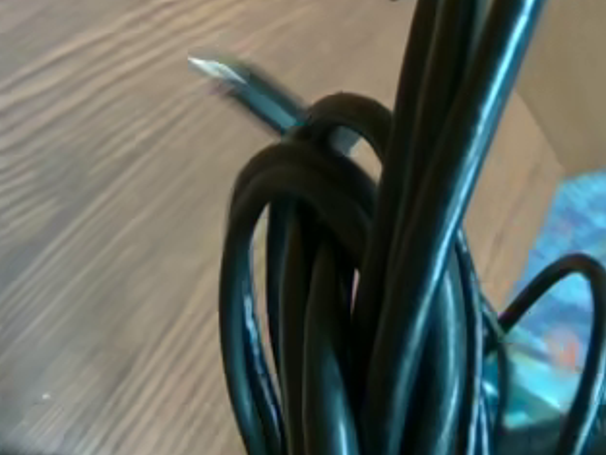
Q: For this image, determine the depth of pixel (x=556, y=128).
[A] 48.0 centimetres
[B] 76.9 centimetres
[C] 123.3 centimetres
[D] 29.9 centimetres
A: [B] 76.9 centimetres
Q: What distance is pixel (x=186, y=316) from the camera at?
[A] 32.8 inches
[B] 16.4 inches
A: [B] 16.4 inches
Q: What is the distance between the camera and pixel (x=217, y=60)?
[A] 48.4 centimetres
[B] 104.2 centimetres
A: [A] 48.4 centimetres
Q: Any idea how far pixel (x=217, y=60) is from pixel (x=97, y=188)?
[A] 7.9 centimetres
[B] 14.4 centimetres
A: [B] 14.4 centimetres
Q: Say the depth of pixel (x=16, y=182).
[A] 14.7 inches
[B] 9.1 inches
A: [A] 14.7 inches
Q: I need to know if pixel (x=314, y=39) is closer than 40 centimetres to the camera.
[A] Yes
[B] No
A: [B] No
